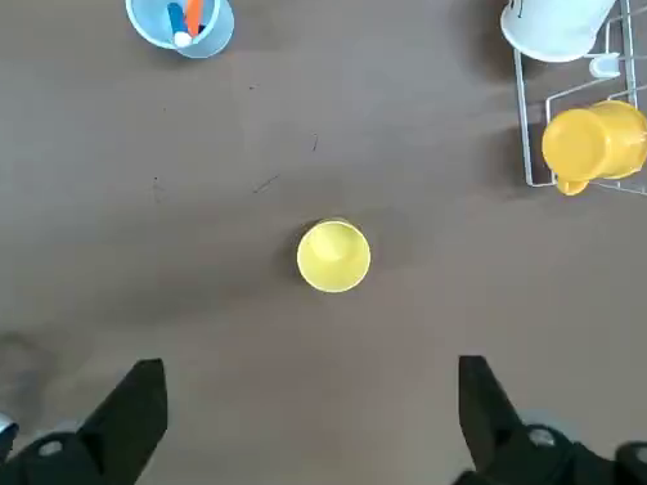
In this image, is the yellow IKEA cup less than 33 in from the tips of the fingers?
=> yes
